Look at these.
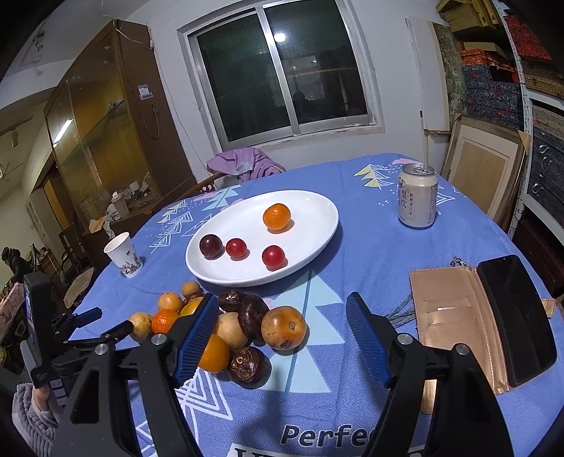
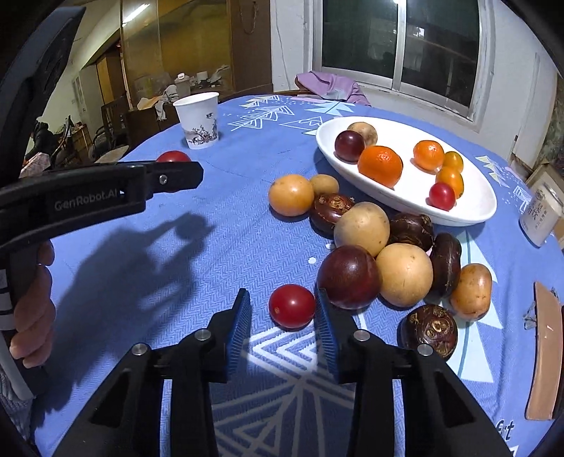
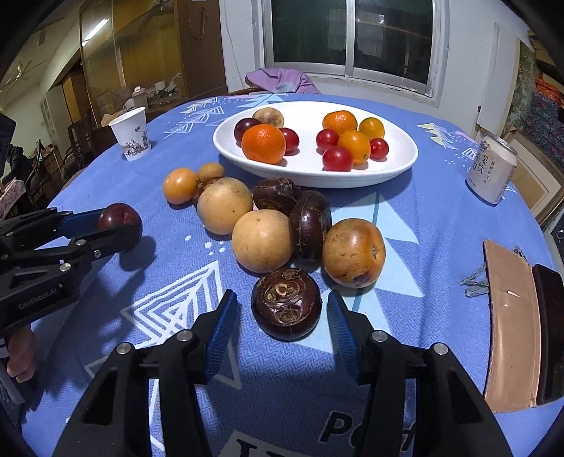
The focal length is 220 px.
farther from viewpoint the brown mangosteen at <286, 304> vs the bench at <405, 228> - the bench
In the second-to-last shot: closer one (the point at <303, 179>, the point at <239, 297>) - the point at <239, 297>
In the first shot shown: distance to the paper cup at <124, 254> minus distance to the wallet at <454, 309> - 19.9 cm
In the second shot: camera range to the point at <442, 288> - 11.5 cm
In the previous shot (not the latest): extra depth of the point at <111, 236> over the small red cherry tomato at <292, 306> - 6.8 cm
